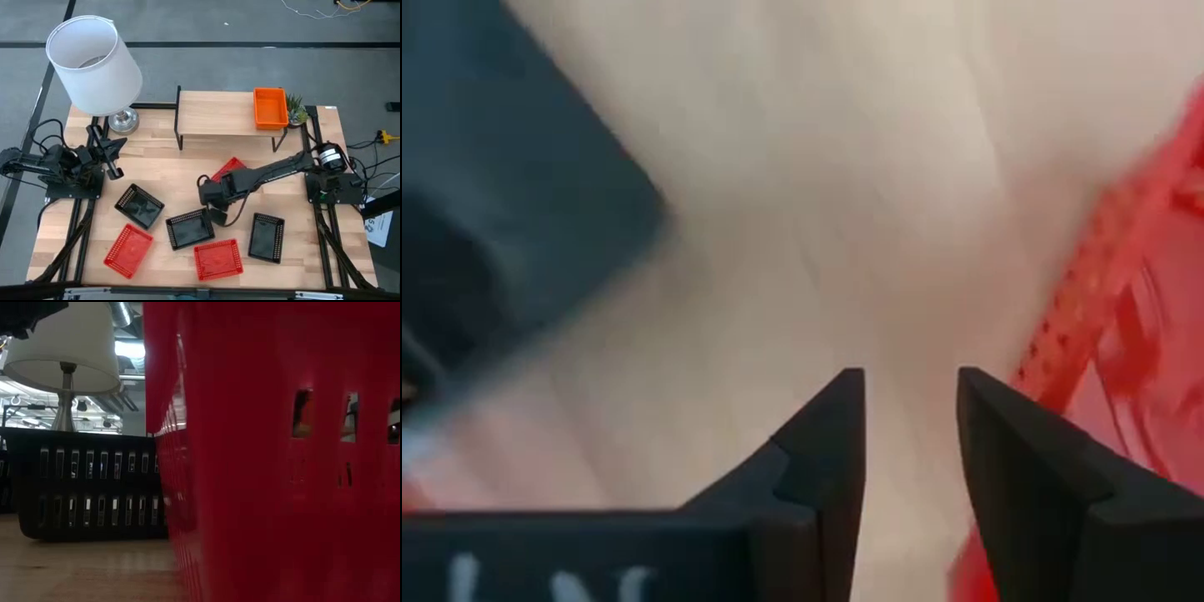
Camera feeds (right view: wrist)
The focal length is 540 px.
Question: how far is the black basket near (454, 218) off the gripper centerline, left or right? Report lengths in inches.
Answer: Should be 5.0 in left.

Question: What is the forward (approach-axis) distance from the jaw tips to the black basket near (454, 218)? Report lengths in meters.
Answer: The black basket near (454, 218) is 0.051 m ahead.

